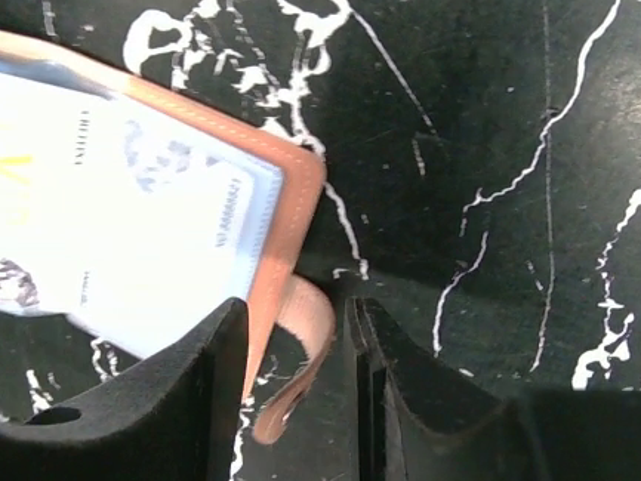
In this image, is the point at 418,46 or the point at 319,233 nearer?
the point at 418,46

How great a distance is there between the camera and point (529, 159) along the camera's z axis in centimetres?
13.4

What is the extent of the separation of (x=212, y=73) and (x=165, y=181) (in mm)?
33

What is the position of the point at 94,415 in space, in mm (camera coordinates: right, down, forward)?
(-28, 22, 72)

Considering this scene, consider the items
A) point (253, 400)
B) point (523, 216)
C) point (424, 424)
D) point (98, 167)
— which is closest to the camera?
point (424, 424)

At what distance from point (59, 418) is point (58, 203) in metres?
0.114

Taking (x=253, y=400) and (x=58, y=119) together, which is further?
(x=253, y=400)

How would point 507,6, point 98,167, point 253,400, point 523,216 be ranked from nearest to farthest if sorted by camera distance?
1. point 507,6
2. point 523,216
3. point 98,167
4. point 253,400

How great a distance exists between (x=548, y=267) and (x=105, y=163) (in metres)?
0.121

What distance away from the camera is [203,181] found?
0.156 metres

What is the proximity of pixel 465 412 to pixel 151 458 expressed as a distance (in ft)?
0.125

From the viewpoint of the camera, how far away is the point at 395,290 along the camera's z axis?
16.7cm

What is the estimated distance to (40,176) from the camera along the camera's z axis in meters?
0.165

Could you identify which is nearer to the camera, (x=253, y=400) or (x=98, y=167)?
(x=98, y=167)

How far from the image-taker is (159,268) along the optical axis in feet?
0.583

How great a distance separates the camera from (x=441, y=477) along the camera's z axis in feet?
0.162

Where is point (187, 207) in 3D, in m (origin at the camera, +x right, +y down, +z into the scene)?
(-0.037, -0.009, 0.162)

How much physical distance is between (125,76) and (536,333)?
0.131 m

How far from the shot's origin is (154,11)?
0.470 ft

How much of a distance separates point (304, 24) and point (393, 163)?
0.129ft

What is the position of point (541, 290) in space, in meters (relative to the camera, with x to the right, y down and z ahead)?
(0.058, 0.013, 0.152)

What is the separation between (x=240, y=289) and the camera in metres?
0.172

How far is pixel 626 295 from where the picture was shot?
0.144 m
